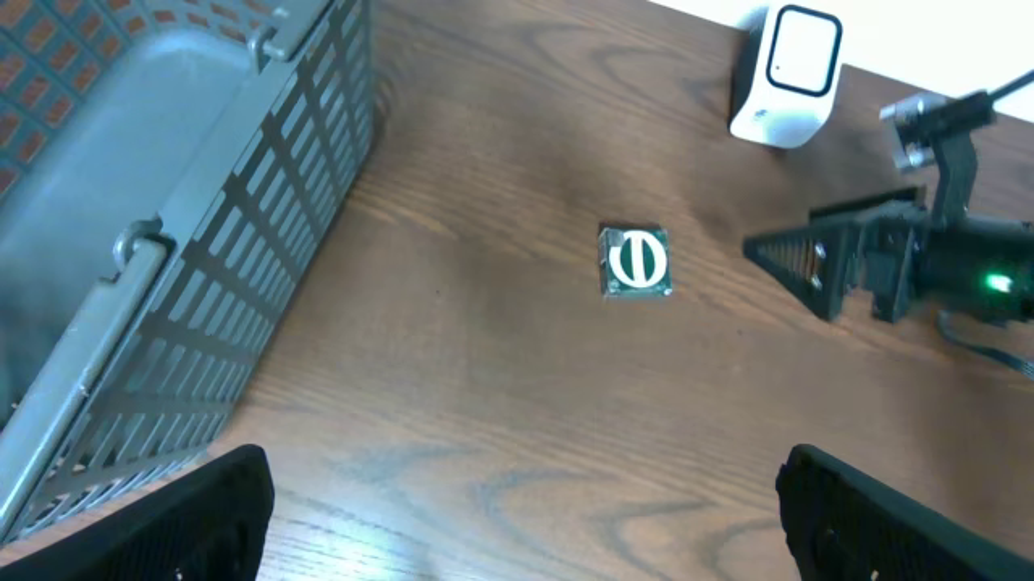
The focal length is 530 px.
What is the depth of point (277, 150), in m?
0.29
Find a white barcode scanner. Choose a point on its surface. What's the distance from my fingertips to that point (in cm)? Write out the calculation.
Where the fingertips would meet: pixel (514, 475), depth ≈ 9.5 cm
White barcode scanner: pixel (787, 65), depth ≈ 52.8 cm
Ahead = object depth − fingertip depth = 52.8 − 9.5 = 43.3 cm
Right of the fingertips ≈ 27.2 cm
Down from the fingertips ≈ -26.2 cm
Straight-line distance = √(ahead² + right² + down²) = √(43.3² + 27.2² + (-26.2)²) = 57.5 cm
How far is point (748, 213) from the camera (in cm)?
56.1
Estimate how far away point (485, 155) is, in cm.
53.7
